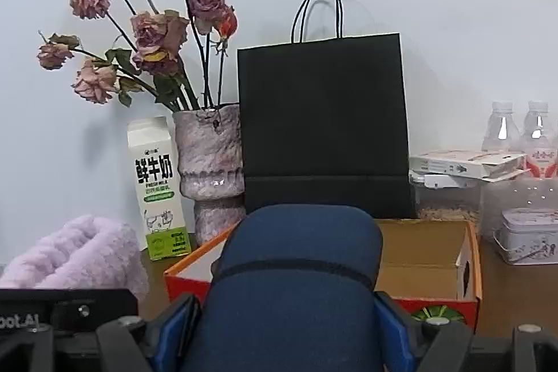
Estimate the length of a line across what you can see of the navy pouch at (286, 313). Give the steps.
Real size ≈ 5.2 cm
Endpoints: (201, 314), (376, 312)
Size in pixels = √((376 - 201)² + (314 - 312)²) = 175 px
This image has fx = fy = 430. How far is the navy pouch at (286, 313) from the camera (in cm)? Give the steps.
Distance = focal length × real size / size in pixels = 430 × 5.2 / 175 = 12.8 cm
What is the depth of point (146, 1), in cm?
76.7
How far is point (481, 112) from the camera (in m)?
0.633
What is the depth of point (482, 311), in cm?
44.5
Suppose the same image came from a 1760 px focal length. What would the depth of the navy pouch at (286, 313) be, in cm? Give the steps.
Distance = focal length × real size / size in pixels = 1760 × 5.2 / 175 = 52.3 cm
